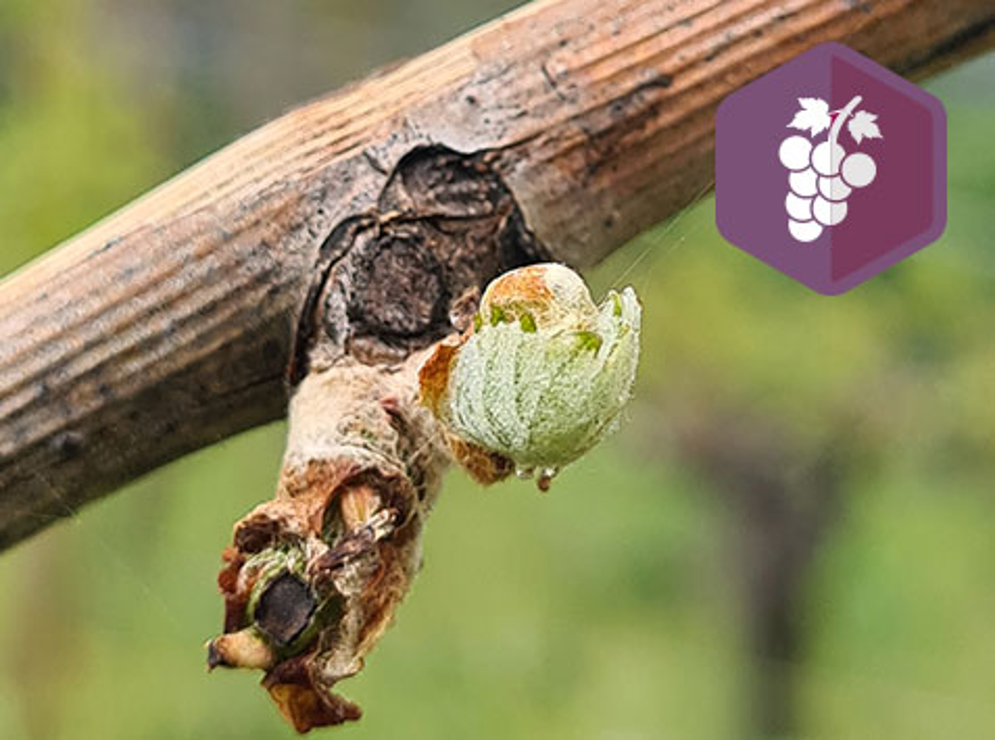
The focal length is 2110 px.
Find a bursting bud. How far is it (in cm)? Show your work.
Location: (535, 374)
Edge pixels: (455, 455), (626, 288)
Size in the image = √((626 − 455)² + (455 − 288)²) = 239 px
Physical size ≈ 1.0 cm
Distance = focal length × physical size / size in the image = 2110 × 1.0 / 239 = 8.8 cm
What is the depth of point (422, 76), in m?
0.105
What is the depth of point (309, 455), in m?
0.098
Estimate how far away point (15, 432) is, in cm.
10.4
